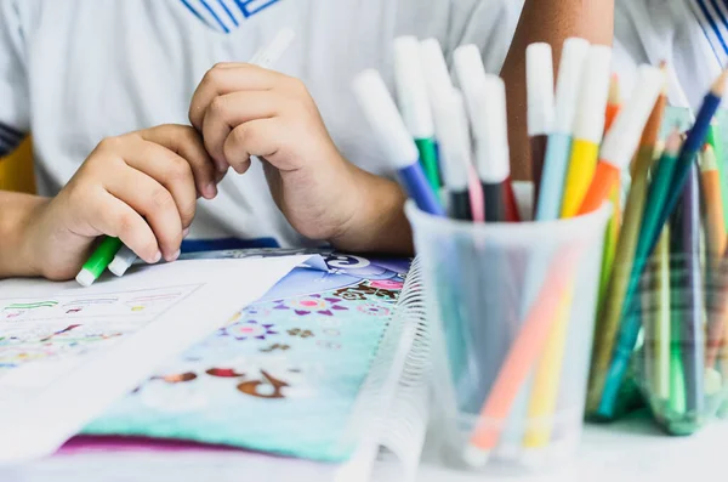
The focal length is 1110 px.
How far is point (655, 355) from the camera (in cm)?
43.7
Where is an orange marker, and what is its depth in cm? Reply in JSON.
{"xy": [522, 358], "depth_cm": 40.1}
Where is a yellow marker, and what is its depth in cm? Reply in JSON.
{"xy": [570, 209], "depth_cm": 41.0}
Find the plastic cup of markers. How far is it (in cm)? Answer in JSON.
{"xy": [508, 335], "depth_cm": 40.3}
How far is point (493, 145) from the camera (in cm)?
39.4
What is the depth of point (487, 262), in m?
0.402
